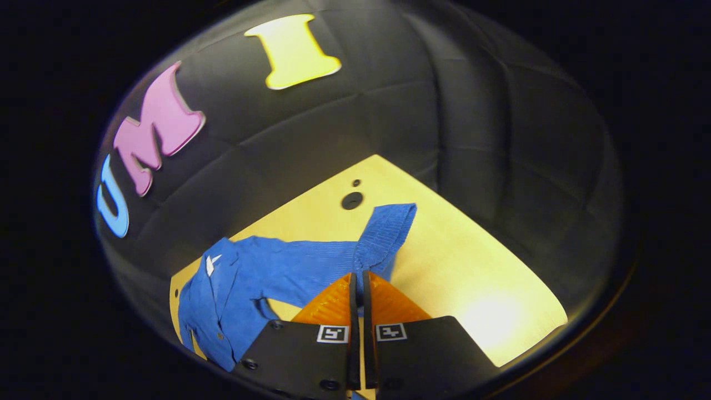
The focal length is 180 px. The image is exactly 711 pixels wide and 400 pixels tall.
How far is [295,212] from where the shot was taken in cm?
43.8

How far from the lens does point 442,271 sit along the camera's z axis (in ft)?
0.687

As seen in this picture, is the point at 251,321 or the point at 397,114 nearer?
the point at 251,321

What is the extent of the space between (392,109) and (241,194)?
0.484 meters

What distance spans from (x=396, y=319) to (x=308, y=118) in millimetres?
426

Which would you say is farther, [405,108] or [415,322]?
[405,108]

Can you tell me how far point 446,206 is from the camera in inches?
11.40

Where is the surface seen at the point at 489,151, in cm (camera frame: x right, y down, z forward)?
(42.7, -19.3, 43.6)

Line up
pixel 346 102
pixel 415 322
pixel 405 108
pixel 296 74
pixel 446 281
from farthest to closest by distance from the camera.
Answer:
pixel 405 108 > pixel 346 102 > pixel 296 74 > pixel 446 281 > pixel 415 322

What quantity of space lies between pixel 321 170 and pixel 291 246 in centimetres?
24.7

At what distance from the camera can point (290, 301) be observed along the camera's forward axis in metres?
0.238

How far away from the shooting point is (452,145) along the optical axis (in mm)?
531

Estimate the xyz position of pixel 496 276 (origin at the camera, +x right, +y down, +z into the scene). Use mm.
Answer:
(187, 110, 166)

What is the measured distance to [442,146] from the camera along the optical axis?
57.0 centimetres

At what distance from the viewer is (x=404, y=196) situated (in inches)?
13.73

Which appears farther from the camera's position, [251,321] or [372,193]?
[372,193]

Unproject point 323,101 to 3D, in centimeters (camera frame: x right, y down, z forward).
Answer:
(-7.6, -26.6, 33.8)

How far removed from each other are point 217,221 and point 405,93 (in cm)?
68.6

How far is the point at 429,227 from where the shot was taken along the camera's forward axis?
273 mm

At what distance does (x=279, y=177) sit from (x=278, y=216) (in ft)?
0.397

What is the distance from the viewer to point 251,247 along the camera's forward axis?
0.365 m

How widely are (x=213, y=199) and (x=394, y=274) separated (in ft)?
1.575

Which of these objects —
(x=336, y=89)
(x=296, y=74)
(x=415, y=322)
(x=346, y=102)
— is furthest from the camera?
(x=346, y=102)
